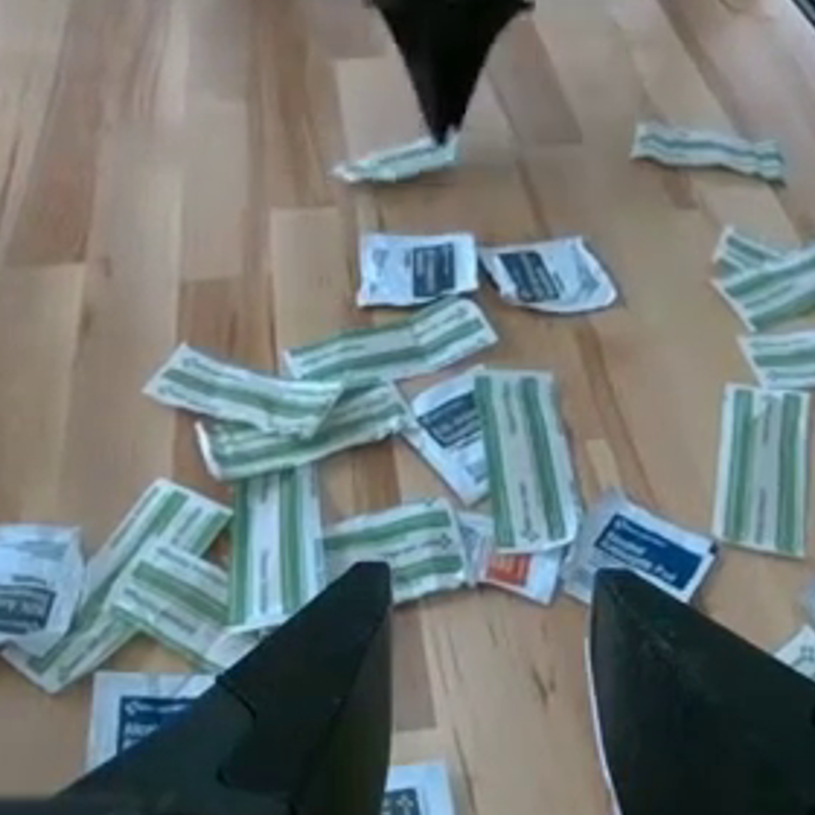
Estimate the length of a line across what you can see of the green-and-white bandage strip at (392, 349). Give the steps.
Actual size ≈ 8.3 cm
Endpoints: (308, 377), (485, 320)
Size in the image = √((485 - 308)² + (377 - 320)²) = 186 px
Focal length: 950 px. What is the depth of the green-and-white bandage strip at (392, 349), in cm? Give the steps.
Depth = focal length · actual size / size in the image = 950 · 8.3 / 186 = 42.4 cm
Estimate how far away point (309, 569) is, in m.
0.33
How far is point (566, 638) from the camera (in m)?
0.33
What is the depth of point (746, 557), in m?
0.35
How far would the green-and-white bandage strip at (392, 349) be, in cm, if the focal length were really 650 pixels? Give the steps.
Depth = focal length · actual size / size in the image = 650 · 8.3 / 186 = 29.0 cm
